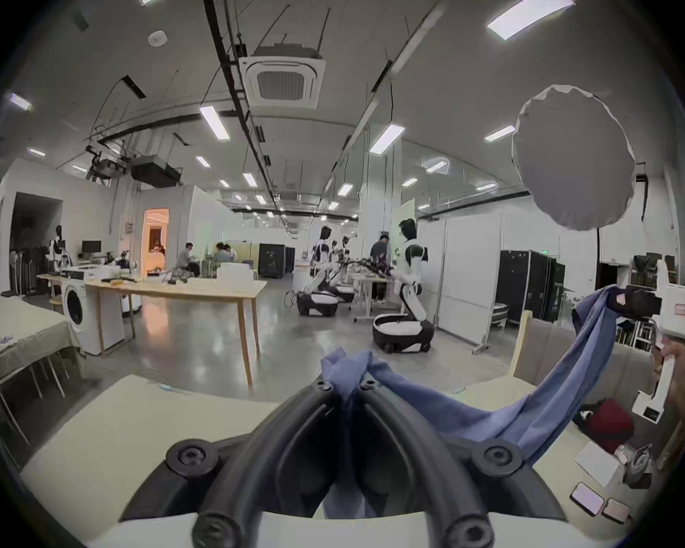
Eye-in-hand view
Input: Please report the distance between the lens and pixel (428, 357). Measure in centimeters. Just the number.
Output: 214
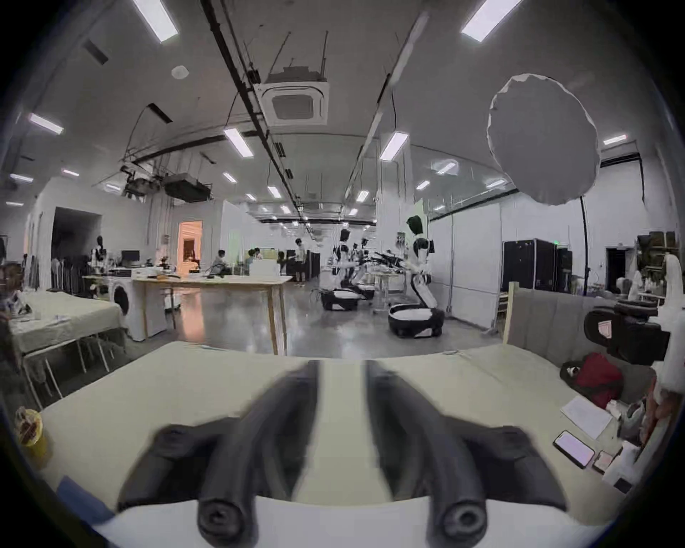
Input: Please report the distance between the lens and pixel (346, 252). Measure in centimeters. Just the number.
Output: 369
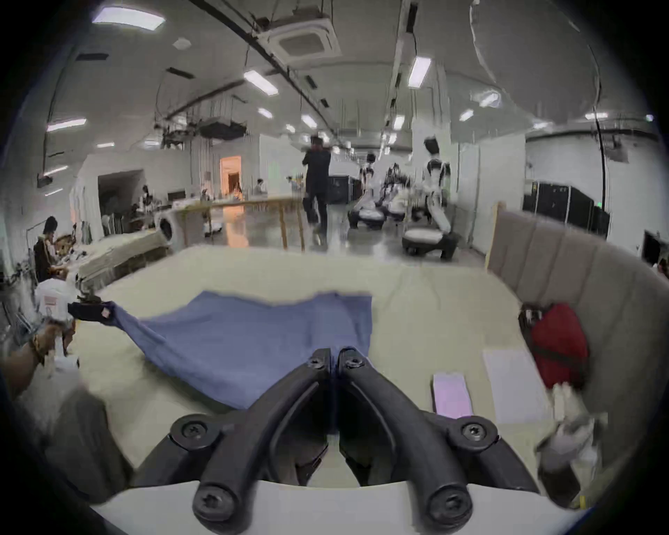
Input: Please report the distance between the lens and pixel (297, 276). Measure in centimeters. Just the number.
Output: 81
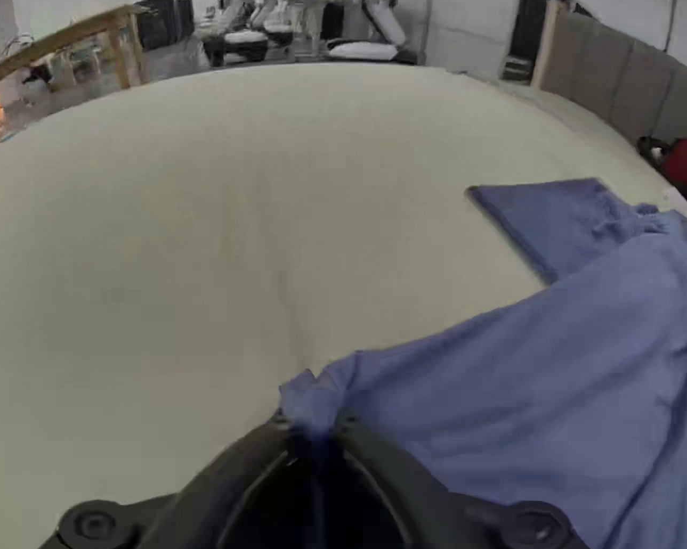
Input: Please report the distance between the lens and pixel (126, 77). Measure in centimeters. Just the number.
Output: 96
